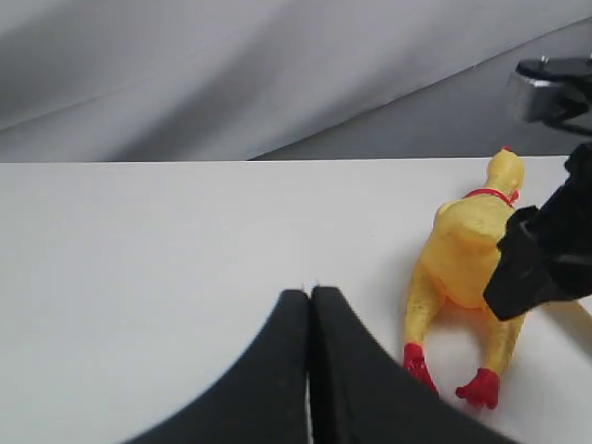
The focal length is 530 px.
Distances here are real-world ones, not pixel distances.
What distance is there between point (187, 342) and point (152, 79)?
499 mm

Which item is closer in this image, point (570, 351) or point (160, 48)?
point (570, 351)

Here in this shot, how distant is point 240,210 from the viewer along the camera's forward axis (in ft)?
1.778

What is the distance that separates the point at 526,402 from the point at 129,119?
0.653m

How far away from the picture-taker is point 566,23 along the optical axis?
808mm

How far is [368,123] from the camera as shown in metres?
0.853

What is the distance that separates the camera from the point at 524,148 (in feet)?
2.979

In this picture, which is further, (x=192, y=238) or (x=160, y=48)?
(x=160, y=48)

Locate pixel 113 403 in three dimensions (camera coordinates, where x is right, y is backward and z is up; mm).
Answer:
(-112, -337, -112)

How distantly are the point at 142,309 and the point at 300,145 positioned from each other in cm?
49.7

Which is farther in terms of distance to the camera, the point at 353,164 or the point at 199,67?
the point at 199,67

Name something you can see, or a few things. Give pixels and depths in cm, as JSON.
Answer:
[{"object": "yellow rubber chicken", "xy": [461, 246], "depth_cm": 36.4}]

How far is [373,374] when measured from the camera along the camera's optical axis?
3.15 inches

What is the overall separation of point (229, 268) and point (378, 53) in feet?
1.590

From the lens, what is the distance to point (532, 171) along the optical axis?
24.52 inches

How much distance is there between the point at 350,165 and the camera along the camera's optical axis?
635mm

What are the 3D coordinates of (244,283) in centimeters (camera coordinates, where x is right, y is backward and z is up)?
(-4.2, -43.9, -5.0)

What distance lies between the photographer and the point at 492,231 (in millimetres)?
351
